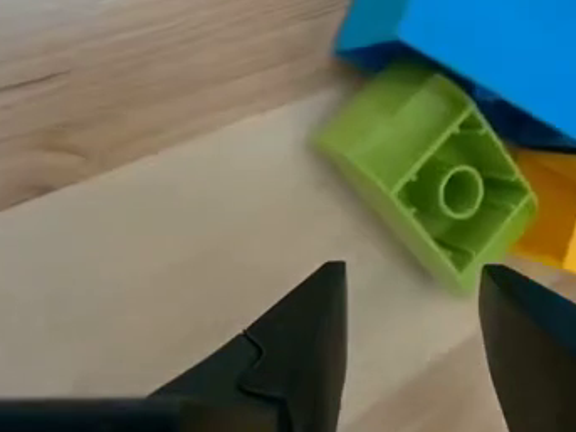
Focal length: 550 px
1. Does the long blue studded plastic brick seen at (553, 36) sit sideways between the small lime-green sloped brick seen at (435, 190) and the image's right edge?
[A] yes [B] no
[A] yes
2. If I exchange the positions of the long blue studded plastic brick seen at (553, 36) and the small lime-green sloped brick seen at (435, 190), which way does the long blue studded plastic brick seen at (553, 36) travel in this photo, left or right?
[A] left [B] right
[A] left
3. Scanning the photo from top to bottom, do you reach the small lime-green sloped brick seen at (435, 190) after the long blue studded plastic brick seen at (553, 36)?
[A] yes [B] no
[A] yes
